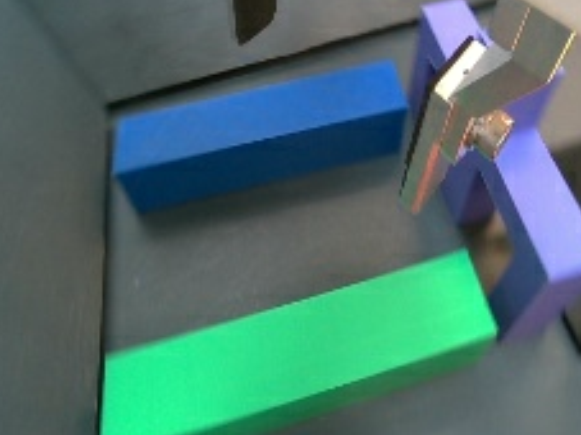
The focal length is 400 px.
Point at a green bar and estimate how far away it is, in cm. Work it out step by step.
Location: (218, 387)
Endpoints: (102, 419), (485, 305)
Size in pixels = √((485 − 102)² + (419 − 305)²) = 400 px
True size ≈ 19.8 cm
Depth = focal length × true size / size in pixels = 400 × 19.8 / 400 = 19.8 cm
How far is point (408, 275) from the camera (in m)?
0.219
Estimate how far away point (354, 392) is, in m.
0.211
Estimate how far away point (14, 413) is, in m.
0.195
